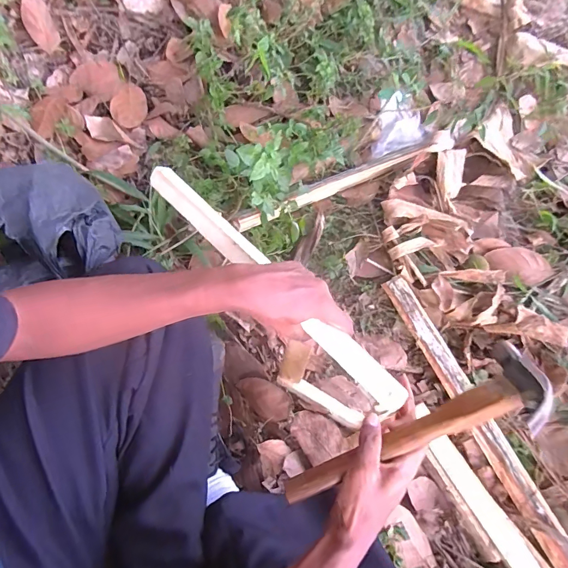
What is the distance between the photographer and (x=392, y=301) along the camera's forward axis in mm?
696

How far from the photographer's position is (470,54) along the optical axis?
95.4 cm

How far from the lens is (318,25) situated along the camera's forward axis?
90.1 cm

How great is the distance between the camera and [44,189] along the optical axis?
0.521 meters

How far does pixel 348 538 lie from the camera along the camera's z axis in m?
0.356

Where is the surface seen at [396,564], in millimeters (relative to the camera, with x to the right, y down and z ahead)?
(142, 355, 498)

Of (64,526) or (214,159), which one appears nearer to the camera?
(64,526)

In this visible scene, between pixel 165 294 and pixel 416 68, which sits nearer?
pixel 165 294

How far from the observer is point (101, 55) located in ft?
2.565

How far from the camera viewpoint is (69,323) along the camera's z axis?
38.2 centimetres

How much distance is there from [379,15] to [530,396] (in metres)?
0.906

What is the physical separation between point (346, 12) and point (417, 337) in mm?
760

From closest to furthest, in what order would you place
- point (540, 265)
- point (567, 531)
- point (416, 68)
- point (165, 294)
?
point (165, 294) < point (567, 531) < point (540, 265) < point (416, 68)

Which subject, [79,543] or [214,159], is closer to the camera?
[79,543]

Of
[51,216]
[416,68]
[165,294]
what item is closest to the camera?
[165,294]

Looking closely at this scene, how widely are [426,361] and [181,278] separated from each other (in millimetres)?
457

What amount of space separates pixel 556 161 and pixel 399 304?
481 millimetres

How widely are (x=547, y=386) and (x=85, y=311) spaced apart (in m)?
0.439

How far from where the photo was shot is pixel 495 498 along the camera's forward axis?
0.577 m

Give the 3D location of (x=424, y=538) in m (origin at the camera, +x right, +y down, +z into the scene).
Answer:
(0.189, 0.344, 0.531)

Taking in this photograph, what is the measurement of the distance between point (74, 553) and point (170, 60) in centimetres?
84.7

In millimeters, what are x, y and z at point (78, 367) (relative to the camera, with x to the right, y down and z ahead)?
(-219, 89, 420)

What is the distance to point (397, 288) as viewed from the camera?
0.696 meters
